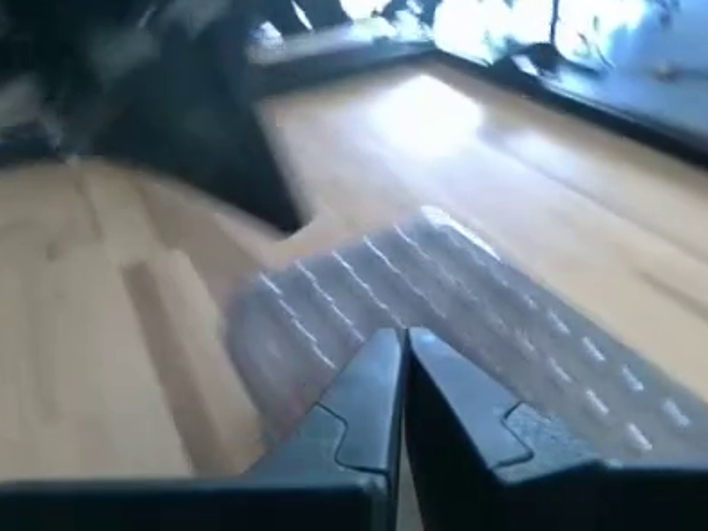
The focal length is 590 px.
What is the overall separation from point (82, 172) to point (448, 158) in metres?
0.318

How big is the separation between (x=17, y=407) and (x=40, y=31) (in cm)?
20.6

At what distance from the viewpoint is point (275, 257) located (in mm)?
385

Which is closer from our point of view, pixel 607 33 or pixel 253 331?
pixel 253 331

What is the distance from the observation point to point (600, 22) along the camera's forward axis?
350.2 cm

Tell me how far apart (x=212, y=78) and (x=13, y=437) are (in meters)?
0.205

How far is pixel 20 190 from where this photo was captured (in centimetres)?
48.7

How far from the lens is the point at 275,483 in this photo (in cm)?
3.6

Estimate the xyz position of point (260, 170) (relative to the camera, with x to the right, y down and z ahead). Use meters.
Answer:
(-0.033, -0.033, 0.206)

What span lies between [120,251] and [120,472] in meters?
0.184

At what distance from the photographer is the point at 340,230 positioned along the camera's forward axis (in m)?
0.406

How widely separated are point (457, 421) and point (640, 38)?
3821 mm

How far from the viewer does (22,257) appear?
405mm

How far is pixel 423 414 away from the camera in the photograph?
0.083 metres

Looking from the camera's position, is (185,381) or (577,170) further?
(577,170)

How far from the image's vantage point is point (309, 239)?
1.307 feet

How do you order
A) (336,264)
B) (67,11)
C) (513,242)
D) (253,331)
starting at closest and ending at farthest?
(67,11) < (253,331) < (336,264) < (513,242)

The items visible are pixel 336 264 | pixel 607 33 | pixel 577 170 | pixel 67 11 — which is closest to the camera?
pixel 67 11

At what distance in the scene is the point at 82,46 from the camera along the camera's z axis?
0.533ft

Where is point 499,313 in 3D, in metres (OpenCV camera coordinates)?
(0.057, 0.019, 0.232)

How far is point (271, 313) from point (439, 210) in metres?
0.206

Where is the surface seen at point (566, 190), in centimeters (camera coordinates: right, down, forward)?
(15.4, -5.5, 42.7)
